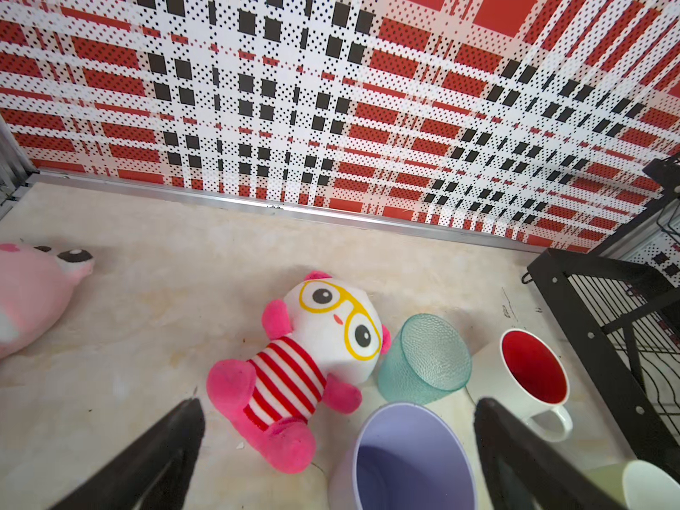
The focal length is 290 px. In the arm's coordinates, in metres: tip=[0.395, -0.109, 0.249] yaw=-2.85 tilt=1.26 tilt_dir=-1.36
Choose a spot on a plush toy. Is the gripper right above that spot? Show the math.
Plush toy: at (327, 333)
Spot straight below the gripper: (271, 503)
Error right in the image ≈ 0.031 m
Error up in the image ≈ 0.119 m
Image right, in the arm's axes = (cos(yaw), sin(yaw)) = (cos(-2.85), sin(-2.85)) = (-0.958, -0.287)
Image up, in the arm's axes = (-sin(yaw), cos(yaw)) = (0.287, -0.958)
Move = error right × image right + error up × image up = 0.031 × (-0.958, -0.287) + 0.119 × (0.287, -0.958) = (0.004, -0.123) m
Goal = tip + move = (0.395, -0.109) + (0.004, -0.123) = (0.399, -0.232) m
Length of the move = √(0.004² + (-0.123)²) = 0.123 m
Lined up (within 0.02 m)? 0.123 ≥ 0.02, so no
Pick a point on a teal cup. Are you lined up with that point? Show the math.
Teal cup: at (426, 362)
Spot straight below the gripper: (271, 503)
Error right in the image ≈ 0.125 m
Error up in the image ≈ 0.093 m
Image right, in the arm's axes = (cos(yaw), sin(yaw)) = (cos(-2.85), sin(-2.85)) = (-0.958, -0.287)
Image up, in the arm's axes = (-sin(yaw), cos(yaw)) = (0.287, -0.958)
Move = error right × image right + error up × image up = 0.125 × (-0.958, -0.287) + 0.093 × (0.287, -0.958) = (-0.093, -0.125) m
Goal = tip + move = (0.395, -0.109) + (-0.093, -0.125) = (0.302, -0.234) m
Length of the move = √((-0.093)² + (-0.125)²) = 0.156 m
Lined up (within 0.02 m)? 0.156 ≥ 0.02, so no
